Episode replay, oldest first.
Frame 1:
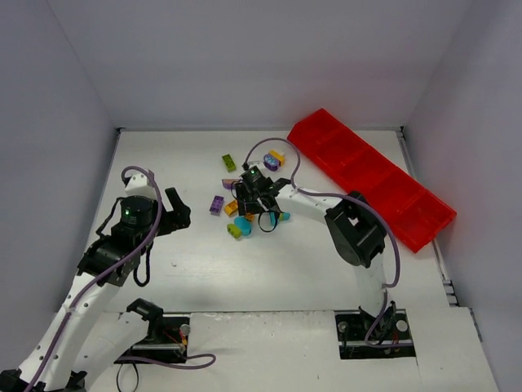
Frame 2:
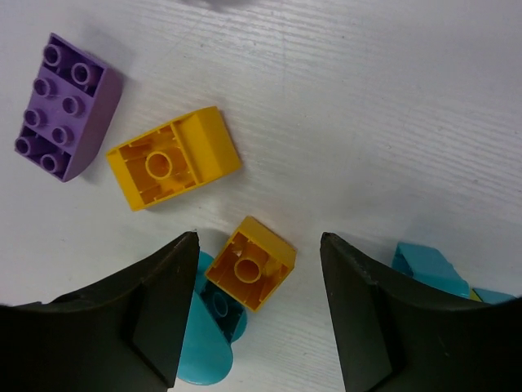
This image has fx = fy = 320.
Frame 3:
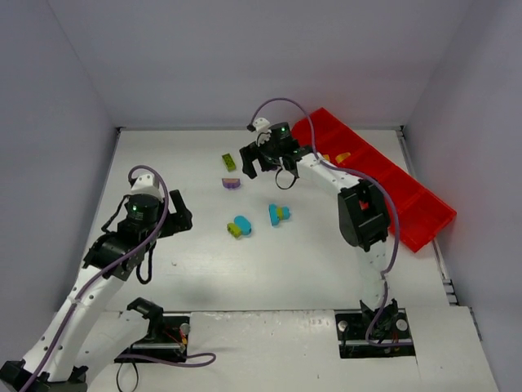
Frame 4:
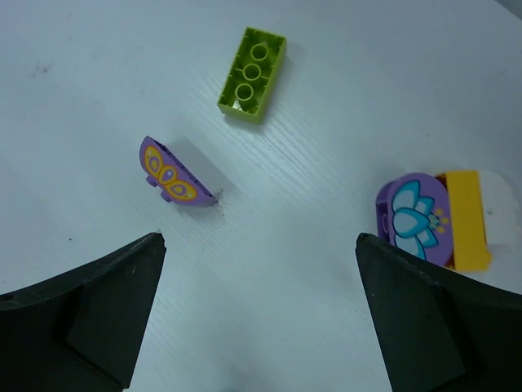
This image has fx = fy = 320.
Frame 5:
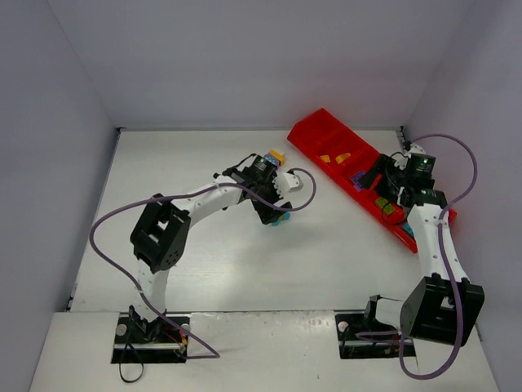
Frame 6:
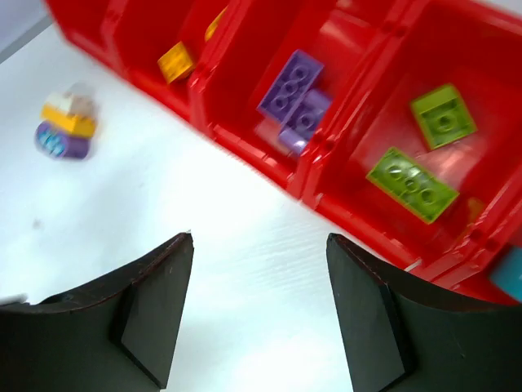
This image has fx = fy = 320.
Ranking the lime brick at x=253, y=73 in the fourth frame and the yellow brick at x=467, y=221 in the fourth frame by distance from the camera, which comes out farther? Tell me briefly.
The lime brick is the farther one.

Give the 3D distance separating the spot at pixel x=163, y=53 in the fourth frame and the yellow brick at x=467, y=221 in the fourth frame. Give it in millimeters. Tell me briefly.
Looks like 258 mm.

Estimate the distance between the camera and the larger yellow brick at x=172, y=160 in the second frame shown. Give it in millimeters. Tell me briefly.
Estimated at 146 mm.

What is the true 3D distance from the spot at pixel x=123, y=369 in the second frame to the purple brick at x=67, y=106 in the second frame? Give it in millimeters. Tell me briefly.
Somewhere around 124 mm.

